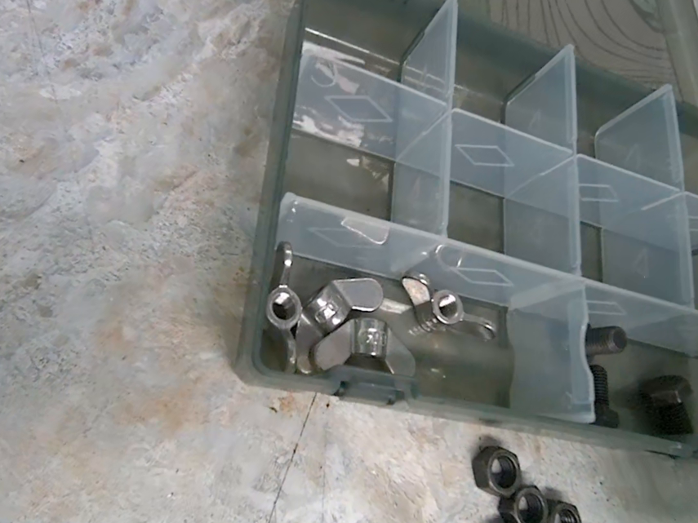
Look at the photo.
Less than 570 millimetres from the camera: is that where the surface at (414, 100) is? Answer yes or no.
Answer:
yes
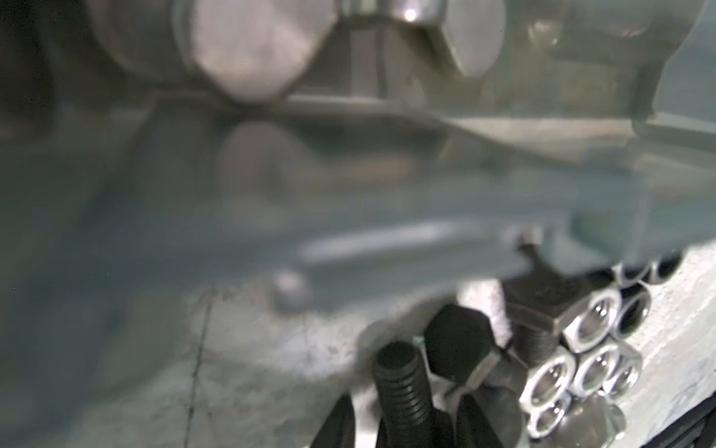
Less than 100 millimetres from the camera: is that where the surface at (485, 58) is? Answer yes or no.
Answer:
yes
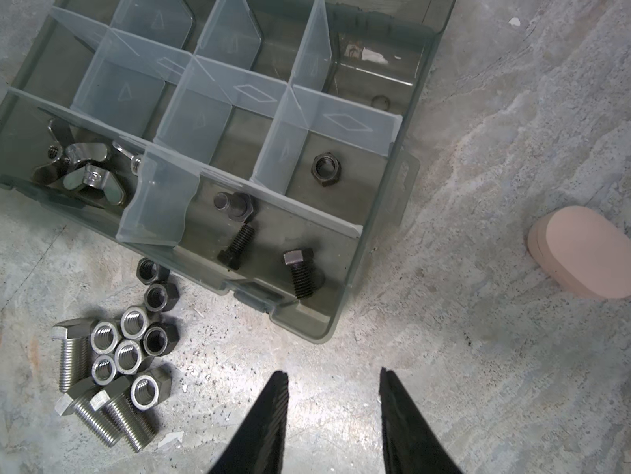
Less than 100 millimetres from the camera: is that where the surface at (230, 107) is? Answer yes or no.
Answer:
no
